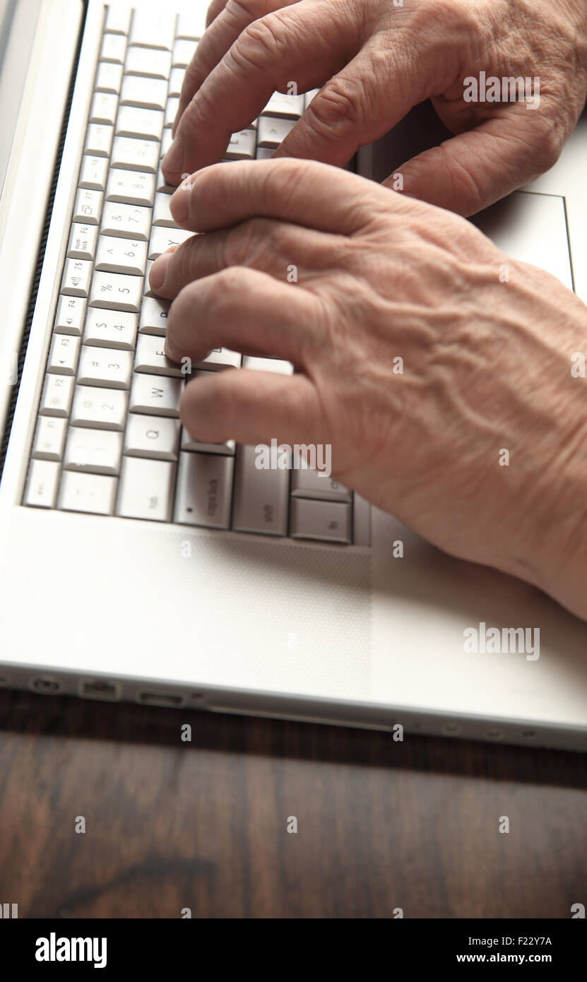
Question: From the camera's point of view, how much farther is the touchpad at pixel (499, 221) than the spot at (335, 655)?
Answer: It's 8.5 cm farther away.

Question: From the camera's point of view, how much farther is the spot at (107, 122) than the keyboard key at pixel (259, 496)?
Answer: It's 5.4 cm farther away.

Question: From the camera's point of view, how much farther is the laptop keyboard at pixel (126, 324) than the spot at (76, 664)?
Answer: It's 4.8 cm farther away.

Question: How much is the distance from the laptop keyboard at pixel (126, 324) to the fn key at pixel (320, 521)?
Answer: Somewhere around 10.2 cm.

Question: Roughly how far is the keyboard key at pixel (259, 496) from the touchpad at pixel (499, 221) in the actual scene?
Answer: Looks like 16.5 cm.

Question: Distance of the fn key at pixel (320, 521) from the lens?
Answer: 30.0 cm.

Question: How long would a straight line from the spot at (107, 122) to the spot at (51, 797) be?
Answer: It's about 25.9 cm.

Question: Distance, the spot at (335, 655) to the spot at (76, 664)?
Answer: roughly 8.2 cm

